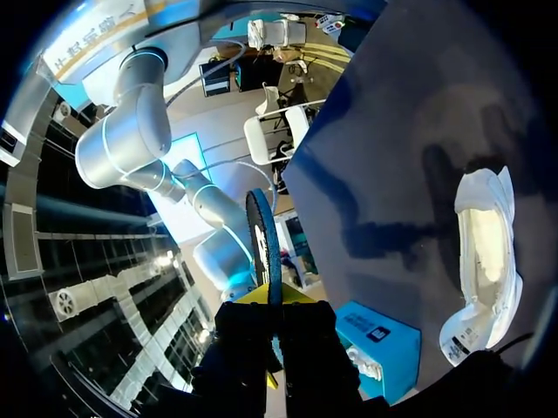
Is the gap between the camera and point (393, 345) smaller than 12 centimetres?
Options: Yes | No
No
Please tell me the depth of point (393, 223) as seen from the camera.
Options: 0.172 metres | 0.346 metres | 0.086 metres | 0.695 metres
0.346 metres
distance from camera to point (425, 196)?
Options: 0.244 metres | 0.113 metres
0.244 metres
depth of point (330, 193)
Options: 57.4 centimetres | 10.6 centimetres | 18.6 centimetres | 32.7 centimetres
57.4 centimetres
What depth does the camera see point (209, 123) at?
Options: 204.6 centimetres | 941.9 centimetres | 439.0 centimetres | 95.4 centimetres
204.6 centimetres
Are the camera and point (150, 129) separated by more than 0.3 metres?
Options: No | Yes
No
